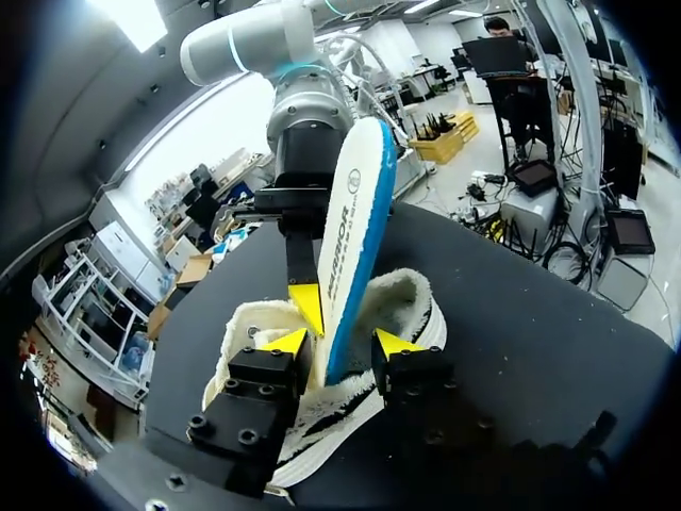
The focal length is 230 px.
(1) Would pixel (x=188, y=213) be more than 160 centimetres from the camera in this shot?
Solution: Yes
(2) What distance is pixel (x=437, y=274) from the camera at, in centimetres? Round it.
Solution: 20 centimetres
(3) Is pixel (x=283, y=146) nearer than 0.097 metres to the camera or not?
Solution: No
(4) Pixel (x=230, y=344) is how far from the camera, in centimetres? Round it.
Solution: 13 centimetres
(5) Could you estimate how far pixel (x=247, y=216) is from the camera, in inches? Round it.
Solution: 7 inches
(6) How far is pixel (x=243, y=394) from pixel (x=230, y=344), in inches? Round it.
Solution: 3 inches
